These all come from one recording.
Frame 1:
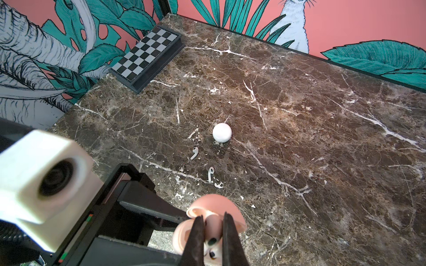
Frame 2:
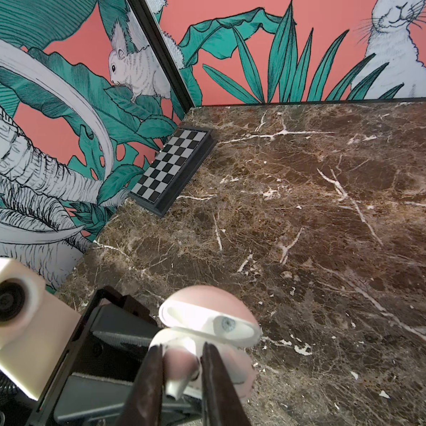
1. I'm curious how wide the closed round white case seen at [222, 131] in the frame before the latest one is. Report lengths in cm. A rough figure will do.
Best guess: 5 centimetres.
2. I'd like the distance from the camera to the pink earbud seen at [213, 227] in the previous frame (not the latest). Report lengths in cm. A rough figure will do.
About 9 centimetres.
